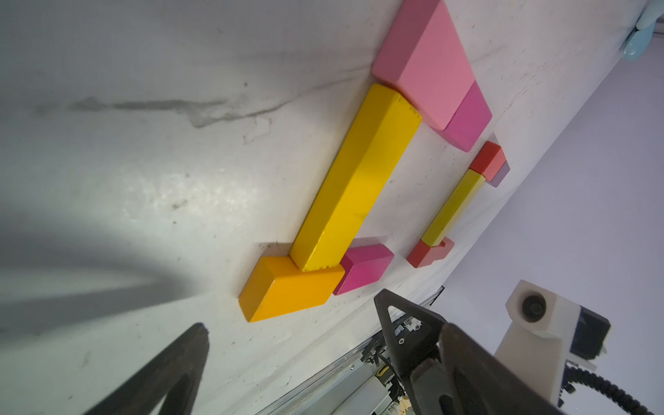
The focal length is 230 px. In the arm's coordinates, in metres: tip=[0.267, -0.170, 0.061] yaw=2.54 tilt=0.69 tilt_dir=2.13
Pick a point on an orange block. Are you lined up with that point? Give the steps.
Orange block: pixel (282, 290)
Where the gripper would land if lowered straight down: (285, 275)
Offset right in the image ≈ -0.004 m
Offset up in the image ≈ -0.007 m
Image right, in the arm's axes = (cos(yaw), sin(yaw)) = (cos(2.54), sin(2.54)) = (-0.824, 0.566)
Image up, in the arm's axes = (-sin(yaw), cos(yaw)) = (-0.566, -0.824)
Move = offset right × image right + offset up × image up = -0.004 × (-0.824, 0.566) + (-0.007) × (-0.566, -0.824) = (0.007, 0.004) m
Target = tip + move = (0.267, -0.170) + (0.007, 0.004) = (0.274, -0.166) m
Length of the move = √(0.007² + 0.004²) = 0.008 m
Lined up (within 0.02 m)? 0.008 < 0.02, so yes
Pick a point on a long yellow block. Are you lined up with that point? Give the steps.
Long yellow block: pixel (386, 123)
Where the gripper would land if lowered straight down: (285, 275)
Offset right in the image ≈ 0.054 m
Offset up in the image ≈ 0.060 m
Image right, in the arm's axes = (cos(yaw), sin(yaw)) = (cos(2.54), sin(2.54)) = (-0.824, 0.566)
Image up, in the arm's axes = (-sin(yaw), cos(yaw)) = (-0.566, -0.824)
Move = offset right × image right + offset up × image up = 0.054 × (-0.824, 0.566) + 0.060 × (-0.566, -0.824) = (-0.078, -0.019) m
Target = tip + move = (0.267, -0.170) + (-0.078, -0.019) = (0.189, -0.189) m
Length of the move = √((-0.078)² + (-0.019)²) = 0.080 m
Lined up (within 0.02 m)? 0.080 ≥ 0.02, so no
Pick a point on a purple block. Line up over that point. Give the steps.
Purple block: pixel (365, 263)
Where the gripper would land if lowered straight down: (285, 275)
Offset right in the image ≈ 0.059 m
Offset up in the image ≈ -0.038 m (as if seen from straight overhead; perspective puts the point's pixel above the landing spot)
Image right, in the arm's axes = (cos(yaw), sin(yaw)) = (cos(2.54), sin(2.54)) = (-0.824, 0.566)
Image up, in the arm's axes = (-sin(yaw), cos(yaw)) = (-0.566, -0.824)
Move = offset right × image right + offset up × image up = 0.059 × (-0.824, 0.566) + (-0.038) × (-0.566, -0.824) = (-0.027, 0.065) m
Target = tip + move = (0.267, -0.170) + (-0.027, 0.065) = (0.240, -0.105) m
Length of the move = √((-0.027)² + 0.065²) = 0.070 m
Lined up before moving (within 0.02 m)? 0.070 ≥ 0.02, so no
